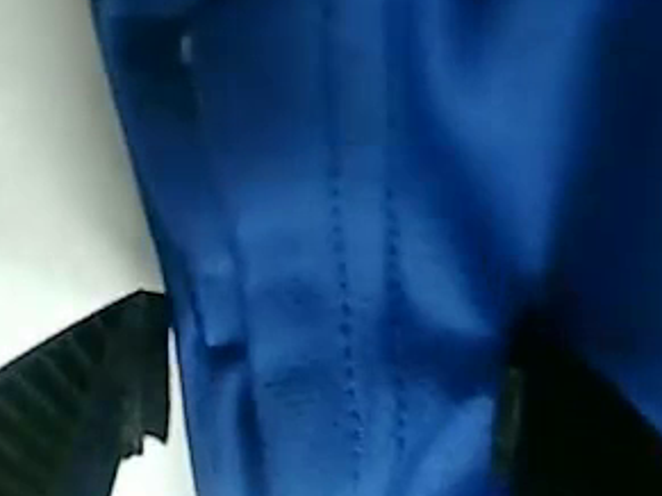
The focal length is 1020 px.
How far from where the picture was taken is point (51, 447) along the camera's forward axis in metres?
0.100

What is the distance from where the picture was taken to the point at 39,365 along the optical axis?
4.41 inches

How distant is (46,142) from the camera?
101 mm

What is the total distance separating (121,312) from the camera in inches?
4.58

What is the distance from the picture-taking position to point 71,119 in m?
0.099

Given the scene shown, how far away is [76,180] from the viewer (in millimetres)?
104
